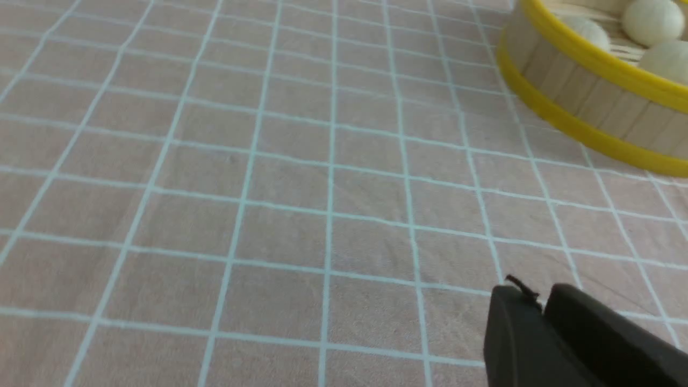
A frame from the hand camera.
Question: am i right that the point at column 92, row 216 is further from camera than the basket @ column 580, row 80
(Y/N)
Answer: N

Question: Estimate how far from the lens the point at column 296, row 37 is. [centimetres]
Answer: 39.6 centimetres

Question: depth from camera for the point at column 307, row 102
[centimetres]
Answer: 33.9 centimetres

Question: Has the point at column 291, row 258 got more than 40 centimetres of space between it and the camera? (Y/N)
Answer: N

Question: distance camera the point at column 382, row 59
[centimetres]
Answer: 40.0 centimetres

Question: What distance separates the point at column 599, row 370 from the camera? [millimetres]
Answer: 90 millimetres

